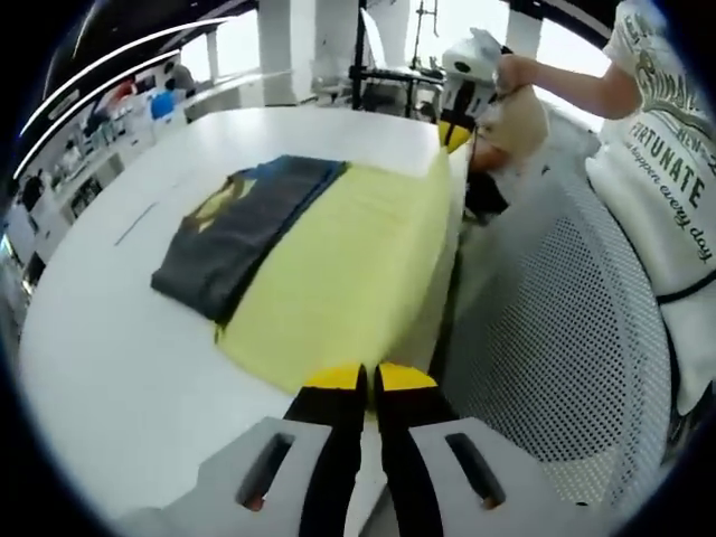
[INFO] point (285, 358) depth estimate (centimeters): 19.2
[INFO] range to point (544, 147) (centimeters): 64.0
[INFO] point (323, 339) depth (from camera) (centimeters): 20.6
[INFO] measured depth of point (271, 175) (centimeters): 37.4
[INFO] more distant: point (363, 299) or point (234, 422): point (363, 299)
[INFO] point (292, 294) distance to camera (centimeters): 23.3
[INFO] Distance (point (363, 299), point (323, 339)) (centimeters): 5.6
